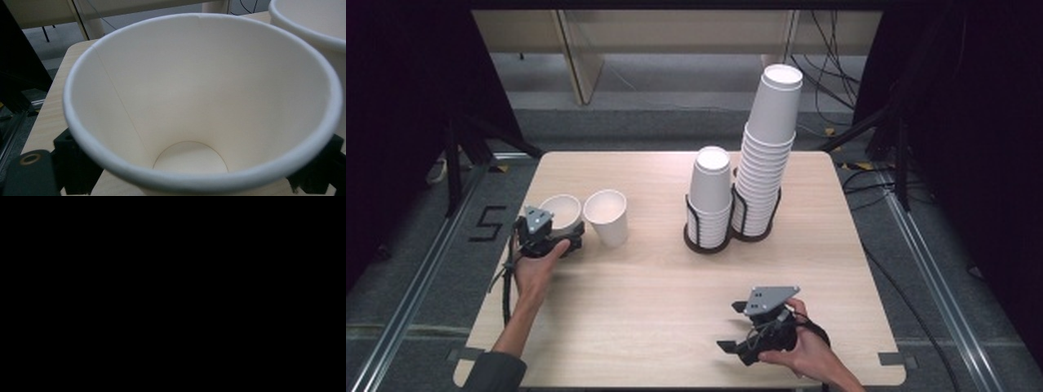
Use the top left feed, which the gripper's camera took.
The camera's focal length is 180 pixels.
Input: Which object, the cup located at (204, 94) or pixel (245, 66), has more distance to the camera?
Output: cup located at (204, 94)
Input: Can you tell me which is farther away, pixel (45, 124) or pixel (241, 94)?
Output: pixel (45, 124)
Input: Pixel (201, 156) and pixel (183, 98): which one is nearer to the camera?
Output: pixel (183, 98)
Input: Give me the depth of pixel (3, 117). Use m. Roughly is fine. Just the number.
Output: 1.05
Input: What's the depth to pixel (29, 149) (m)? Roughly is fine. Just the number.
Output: 0.17
